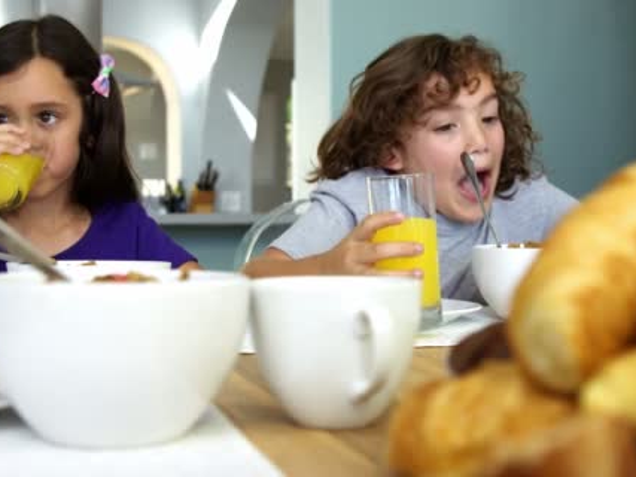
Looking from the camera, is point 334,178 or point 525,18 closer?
point 334,178

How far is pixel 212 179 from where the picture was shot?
17.9 feet

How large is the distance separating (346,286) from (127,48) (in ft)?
19.6

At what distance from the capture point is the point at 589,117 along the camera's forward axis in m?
3.00

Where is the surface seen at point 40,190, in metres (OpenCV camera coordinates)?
(-0.51, -0.09, 1.55)

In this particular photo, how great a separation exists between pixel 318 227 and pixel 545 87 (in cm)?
171

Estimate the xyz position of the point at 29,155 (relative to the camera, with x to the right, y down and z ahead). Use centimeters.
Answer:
(-47, -13, 137)

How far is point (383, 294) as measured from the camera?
458mm

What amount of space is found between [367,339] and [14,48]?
1.34 meters

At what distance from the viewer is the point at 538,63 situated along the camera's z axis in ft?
9.52

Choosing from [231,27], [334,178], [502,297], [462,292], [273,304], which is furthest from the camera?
[231,27]

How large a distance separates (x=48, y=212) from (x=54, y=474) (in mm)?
1364

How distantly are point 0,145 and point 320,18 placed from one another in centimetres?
157

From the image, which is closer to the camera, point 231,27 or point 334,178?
point 334,178

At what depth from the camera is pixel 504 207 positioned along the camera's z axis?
1.66 m

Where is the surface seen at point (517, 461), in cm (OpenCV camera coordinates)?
(5, 5, 21)

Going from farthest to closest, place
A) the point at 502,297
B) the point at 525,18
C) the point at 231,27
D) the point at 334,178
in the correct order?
the point at 231,27
the point at 525,18
the point at 334,178
the point at 502,297

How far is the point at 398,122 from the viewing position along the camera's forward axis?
157cm

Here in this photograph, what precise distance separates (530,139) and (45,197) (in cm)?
105

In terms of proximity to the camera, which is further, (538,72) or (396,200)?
(538,72)

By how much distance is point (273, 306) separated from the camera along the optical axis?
1.54 ft

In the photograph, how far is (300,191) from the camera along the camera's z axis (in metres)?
3.05

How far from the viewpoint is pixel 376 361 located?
0.45 metres
